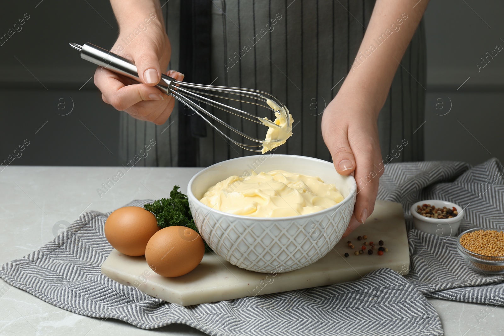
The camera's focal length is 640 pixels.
how far is the curly parsley sprig at (174,212) from the brown egg at (174,251) in real life
In inches, please.
Answer:
3.4
I'd like the distance from the camera to the curly parsley sprig. In inches, please.
Answer:
27.0
what depth is the white ceramic bowl at (277,231) at
In inches, please.
Answer:
22.8
Camera-to-brown egg at (174,251) range, in inches?
Answer:
23.8
